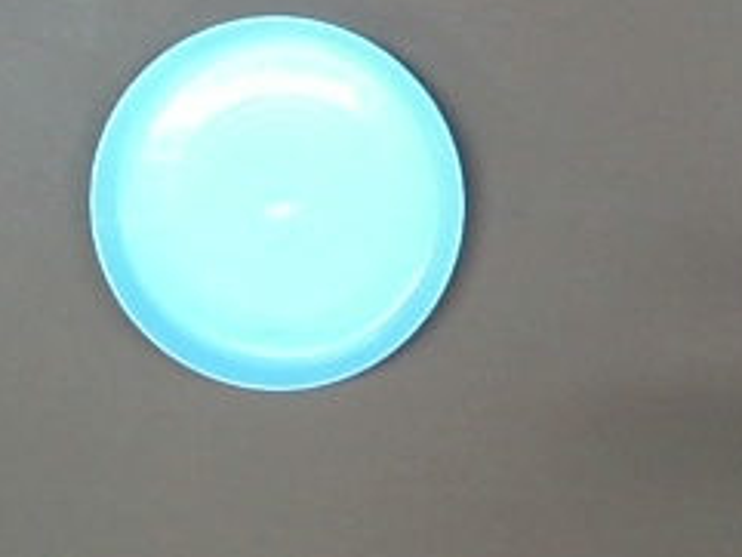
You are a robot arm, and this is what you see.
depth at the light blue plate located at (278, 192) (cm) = 60.4
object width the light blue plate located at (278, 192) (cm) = 18.6
